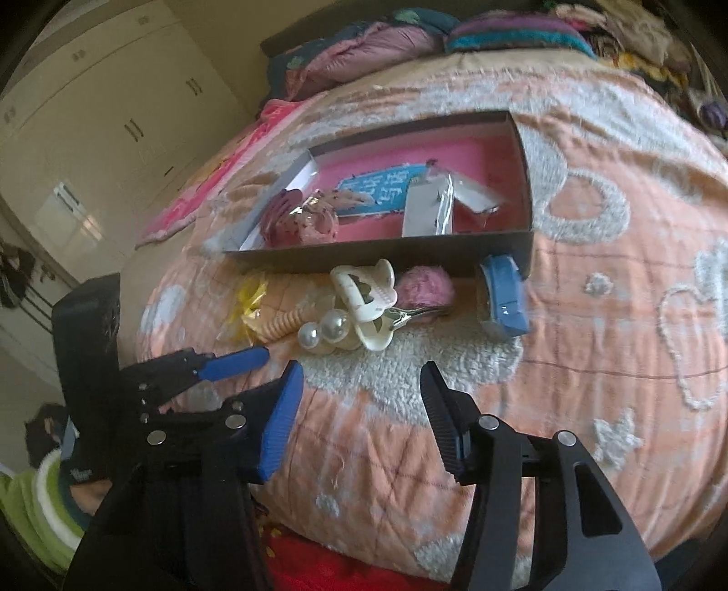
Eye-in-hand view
The z-distance from the camera to the blue clip at x=503, y=299 is 5.4 inches.
The spot at x=222, y=146 is at a depth of 86.3 inches.
The spot at x=422, y=272 sits 6.8 inches from the camera.
The spot at x=396, y=98 is at a depth of 19.4 inches.
Between the pink pompom clip at x=425, y=286 and the spot at x=381, y=142, the one more in the foreground is the pink pompom clip at x=425, y=286.
